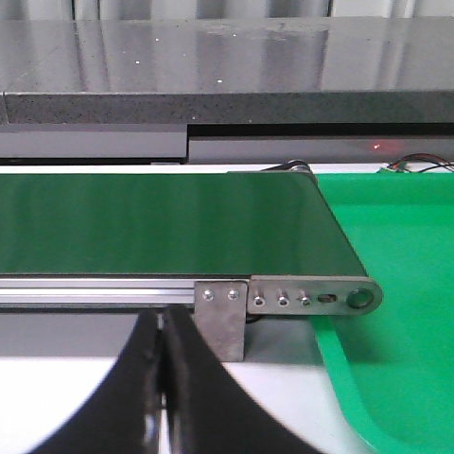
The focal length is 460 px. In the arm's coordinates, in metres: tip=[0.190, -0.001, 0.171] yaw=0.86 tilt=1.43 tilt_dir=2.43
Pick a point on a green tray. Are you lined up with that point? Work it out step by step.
Green tray: pixel (393, 359)
Spot straight below the gripper: below the image
Error right in the image: about 0.155 m
Error up in the image: about 0.144 m
Image right, in the arm's axes = (cos(yaw), sin(yaw)) = (cos(0.86), sin(0.86)) = (0.652, 0.758)
Image up, in the arm's axes = (-sin(yaw), cos(yaw)) = (-0.758, 0.652)
Move = error right * image right + error up * image up = 0.155 * (0.652, 0.758) + 0.144 * (-0.758, 0.652) = (-0.008, 0.211) m
Target = tip + move = (0.190, -0.001) + (-0.008, 0.211) = (0.182, 0.210) m
Distance to move = sqrt((-0.008)^2 + 0.211^2) = 0.211 m
Lined up (within 0.02 m)? 0.211 >= 0.02, so no
